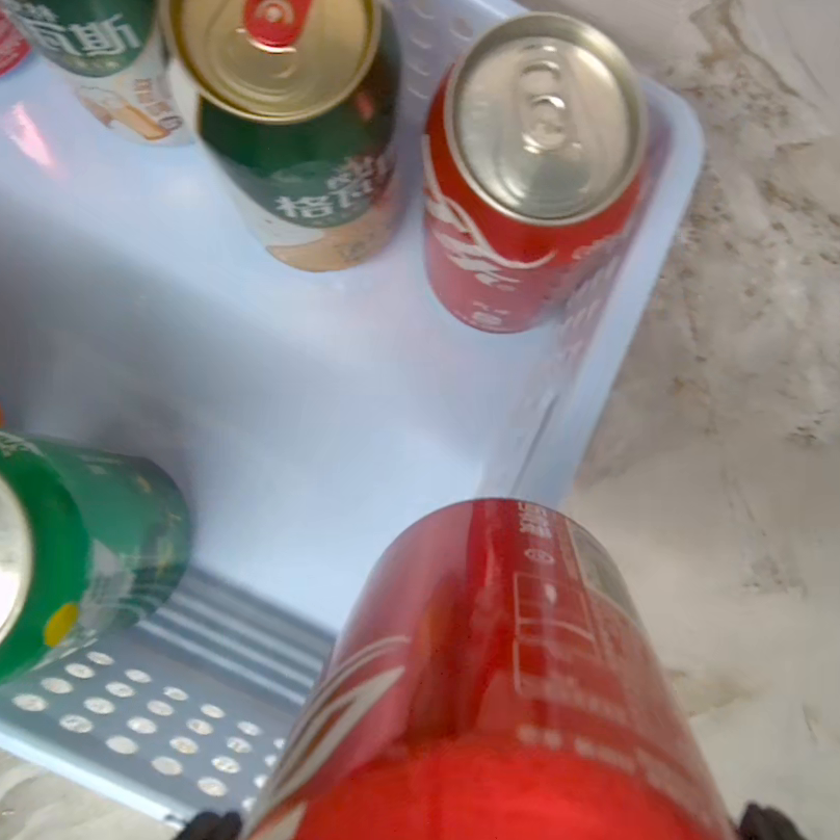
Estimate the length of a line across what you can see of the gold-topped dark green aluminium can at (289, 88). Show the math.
Actual size ≈ 5.7 cm
Endpoints: (194, 119), (399, 54)
Apparent size = √((399 - 194)² + (119 - 54)²) = 215 px
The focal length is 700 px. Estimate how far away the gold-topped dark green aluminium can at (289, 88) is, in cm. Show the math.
Depth = focal length × actual size / apparent size = 700 × 5.7 / 215 = 18.6 cm
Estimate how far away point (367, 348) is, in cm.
29.2
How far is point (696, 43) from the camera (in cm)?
31.8
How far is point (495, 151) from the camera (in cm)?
18.7
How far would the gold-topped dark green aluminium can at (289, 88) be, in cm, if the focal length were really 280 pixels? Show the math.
Depth = focal length × actual size / apparent size = 280 × 5.7 / 215 = 7.4 cm
